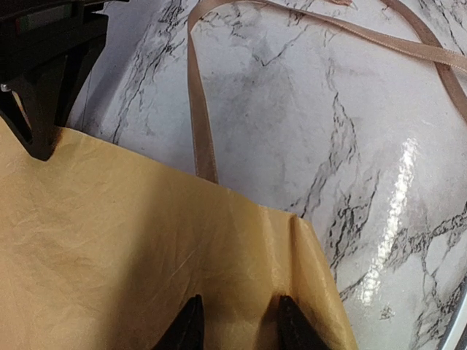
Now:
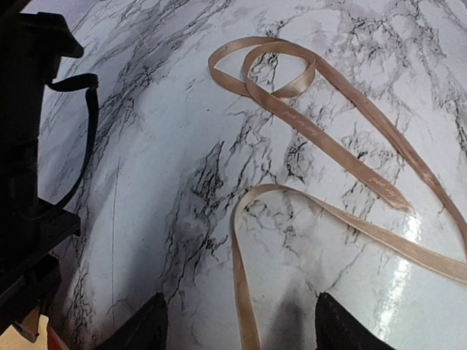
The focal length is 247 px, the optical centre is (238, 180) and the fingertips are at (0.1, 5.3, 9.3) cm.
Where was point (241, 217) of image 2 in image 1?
[196, 24]
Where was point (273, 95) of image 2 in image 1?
out of view
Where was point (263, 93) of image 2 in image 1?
out of view
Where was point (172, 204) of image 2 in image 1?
[142, 34]
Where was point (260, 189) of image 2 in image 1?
[213, 1]
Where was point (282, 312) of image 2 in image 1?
[230, 82]
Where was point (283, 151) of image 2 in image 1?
out of view
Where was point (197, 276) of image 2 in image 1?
[156, 74]
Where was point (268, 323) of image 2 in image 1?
[217, 95]
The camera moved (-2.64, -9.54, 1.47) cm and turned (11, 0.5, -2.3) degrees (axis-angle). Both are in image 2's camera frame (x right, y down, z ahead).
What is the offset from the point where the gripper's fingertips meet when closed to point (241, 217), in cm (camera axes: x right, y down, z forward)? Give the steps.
Same point in image 1: (196, 24)
Lens distortion: too large to triangulate
Depth by eye ≈ 13.9 cm
Right of the camera = (x − centre x) × depth / focal length = (241 − 238) × 13.9 / 247 = 0.2 cm
Down from the camera = (y − centre y) × depth / focal length = (217 − 180) × 13.9 / 247 = 2.1 cm
Offset = (right, down, depth) − fingertips = (0.2, 2.1, 13.9) − (0.1, 5.3, 9.3) = (0.1, -3.2, 4.6) cm
Would closing now pinch that exact spot? no
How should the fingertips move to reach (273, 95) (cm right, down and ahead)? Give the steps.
Same point in image 1: out of view, so can't triangulate
Depth by eye ≈ 15.8 cm
Right of the camera ≈ 2.4 cm
Down from the camera ≈ -5.7 cm
Offset = (right, down, depth) − fingertips = (2.4, -5.7, 15.8) − (0.1, 5.3, 9.3) = (2.3, -11.0, 6.5) cm
Would closing now pinch that exact spot? no
